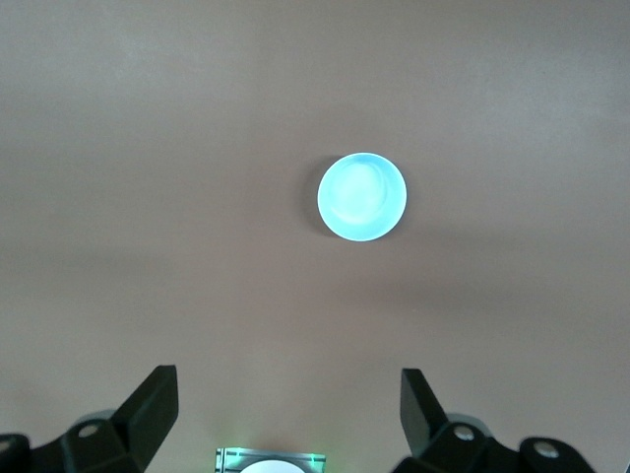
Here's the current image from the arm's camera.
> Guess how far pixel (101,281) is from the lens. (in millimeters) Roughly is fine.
About 579 millimetres.
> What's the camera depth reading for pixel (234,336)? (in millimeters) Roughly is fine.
About 614 millimetres.
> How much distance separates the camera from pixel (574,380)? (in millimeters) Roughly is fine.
About 660 millimetres.
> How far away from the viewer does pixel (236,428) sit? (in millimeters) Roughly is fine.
About 668 millimetres.
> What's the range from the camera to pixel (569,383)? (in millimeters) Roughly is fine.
About 661 millimetres.
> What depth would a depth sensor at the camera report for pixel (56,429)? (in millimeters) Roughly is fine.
About 654 millimetres.
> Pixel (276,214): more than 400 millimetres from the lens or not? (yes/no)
Yes.
